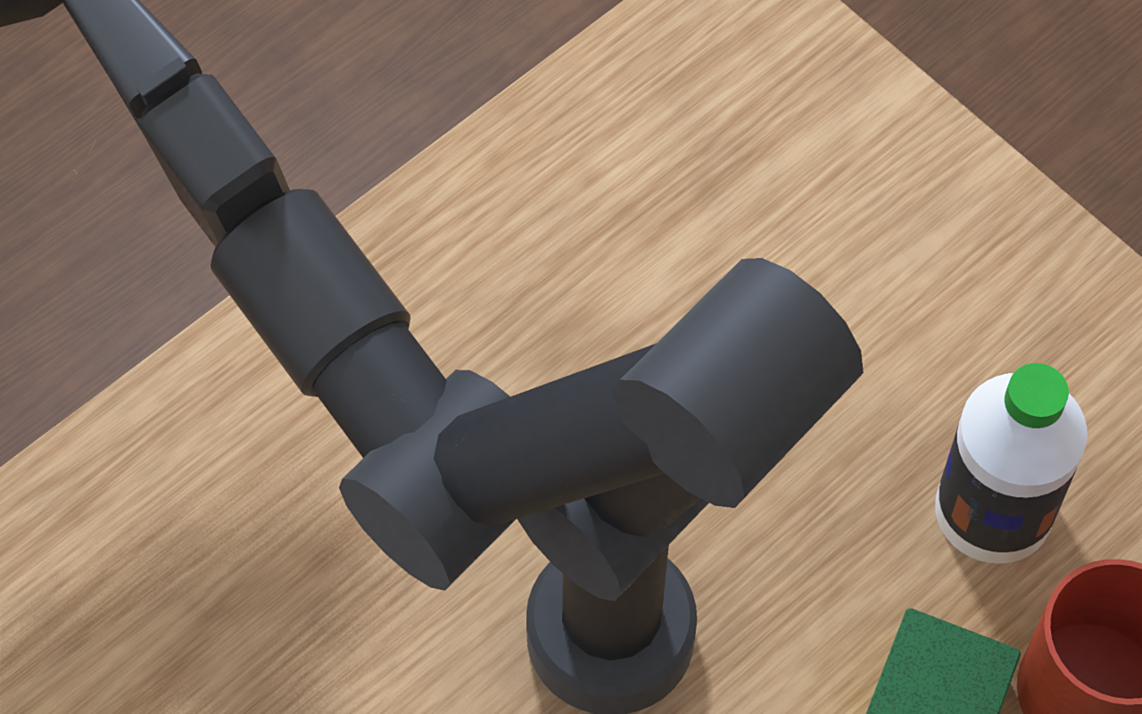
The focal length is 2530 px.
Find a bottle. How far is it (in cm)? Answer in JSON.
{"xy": [1011, 464], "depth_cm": 127.2}
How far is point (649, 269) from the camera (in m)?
1.447
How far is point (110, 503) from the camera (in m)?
1.376
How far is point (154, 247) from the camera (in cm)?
227.4
